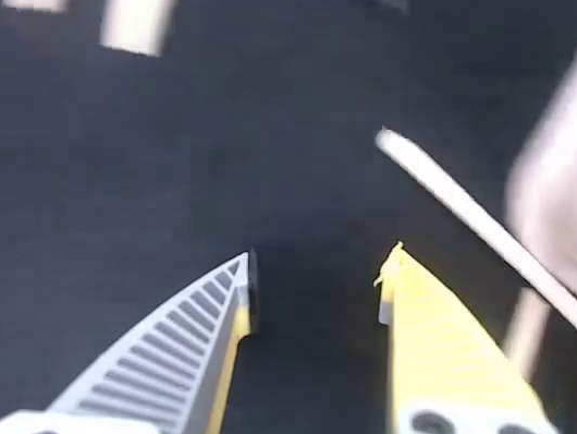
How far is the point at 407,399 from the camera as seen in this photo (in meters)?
0.08

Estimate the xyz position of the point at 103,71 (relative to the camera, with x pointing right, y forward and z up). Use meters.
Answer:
(-0.047, 0.124, 0.037)

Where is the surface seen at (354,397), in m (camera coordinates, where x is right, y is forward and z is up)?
(0.019, 0.148, -0.053)

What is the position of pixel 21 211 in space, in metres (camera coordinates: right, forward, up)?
(-0.069, 0.128, 0.002)

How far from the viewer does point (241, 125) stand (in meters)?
0.13

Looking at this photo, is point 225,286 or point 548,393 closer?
point 225,286

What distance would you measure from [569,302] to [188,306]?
113 millimetres

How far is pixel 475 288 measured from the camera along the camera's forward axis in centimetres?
14.7

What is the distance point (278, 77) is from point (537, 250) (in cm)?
9.0

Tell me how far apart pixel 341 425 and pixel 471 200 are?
0.08 metres

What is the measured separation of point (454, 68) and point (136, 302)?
0.354 feet

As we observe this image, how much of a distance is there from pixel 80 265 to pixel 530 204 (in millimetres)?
127

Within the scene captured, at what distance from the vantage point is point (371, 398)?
14.9cm

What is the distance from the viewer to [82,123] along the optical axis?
126 mm

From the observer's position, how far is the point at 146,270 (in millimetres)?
134

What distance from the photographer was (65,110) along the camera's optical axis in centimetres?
12.5

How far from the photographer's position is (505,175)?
14.2cm

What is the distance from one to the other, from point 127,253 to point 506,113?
111 millimetres

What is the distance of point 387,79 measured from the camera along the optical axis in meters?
0.13
